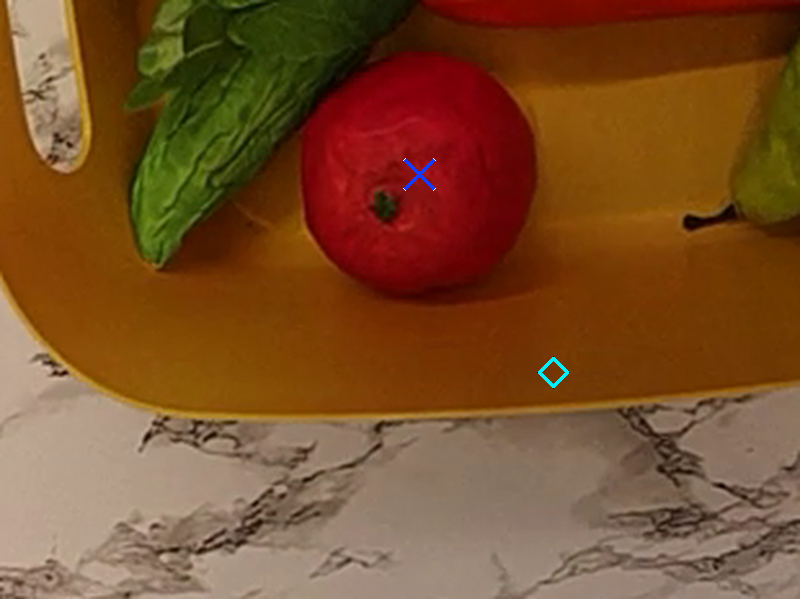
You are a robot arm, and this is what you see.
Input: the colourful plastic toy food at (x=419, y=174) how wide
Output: approx. 6.8 centimeters
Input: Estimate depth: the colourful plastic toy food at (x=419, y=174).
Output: approx. 23.3 centimeters
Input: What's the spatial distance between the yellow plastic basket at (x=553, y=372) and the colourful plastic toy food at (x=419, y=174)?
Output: approx. 6.6 centimeters
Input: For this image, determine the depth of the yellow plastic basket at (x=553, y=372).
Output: approx. 20.9 centimeters
